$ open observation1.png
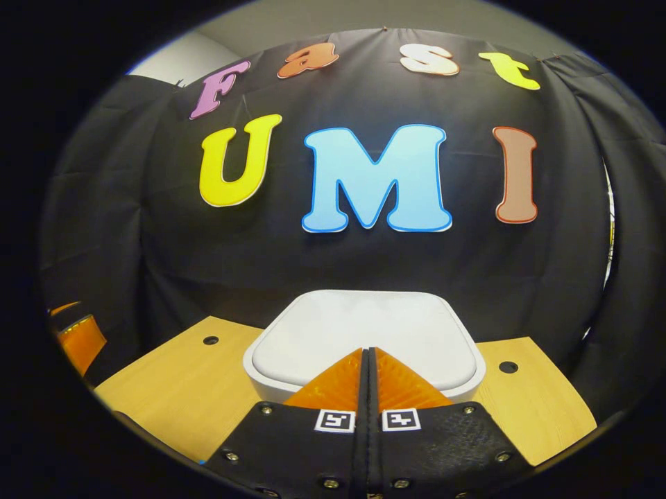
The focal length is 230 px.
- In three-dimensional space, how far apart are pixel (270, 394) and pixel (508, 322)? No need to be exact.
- 667 mm.
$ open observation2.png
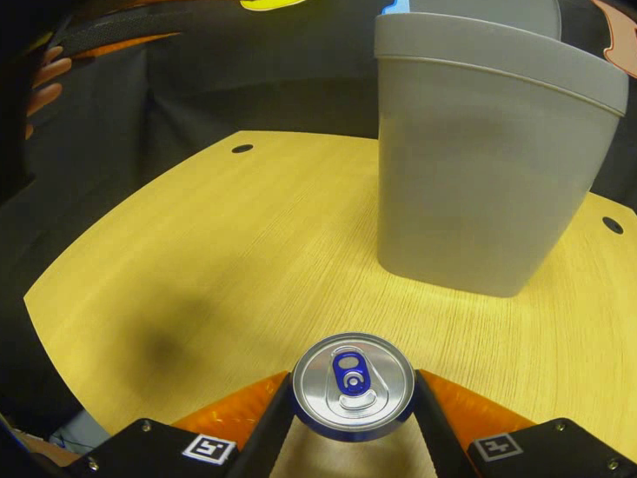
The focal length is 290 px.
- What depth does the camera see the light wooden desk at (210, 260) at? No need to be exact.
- 354 mm.
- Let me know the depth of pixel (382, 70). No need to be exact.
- 170 mm.
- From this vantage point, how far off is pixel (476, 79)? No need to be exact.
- 136 mm.
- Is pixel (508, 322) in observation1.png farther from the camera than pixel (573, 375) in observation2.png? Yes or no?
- Yes.
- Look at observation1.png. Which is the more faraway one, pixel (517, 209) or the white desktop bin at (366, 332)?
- Pixel (517, 209).
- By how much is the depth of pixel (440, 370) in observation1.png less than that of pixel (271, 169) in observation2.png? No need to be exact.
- 405 mm.
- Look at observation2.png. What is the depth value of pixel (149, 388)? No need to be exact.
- 216 mm.
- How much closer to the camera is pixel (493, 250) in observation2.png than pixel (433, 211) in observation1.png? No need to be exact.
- 211 mm.
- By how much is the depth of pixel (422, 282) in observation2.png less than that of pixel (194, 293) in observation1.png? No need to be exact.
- 403 mm.
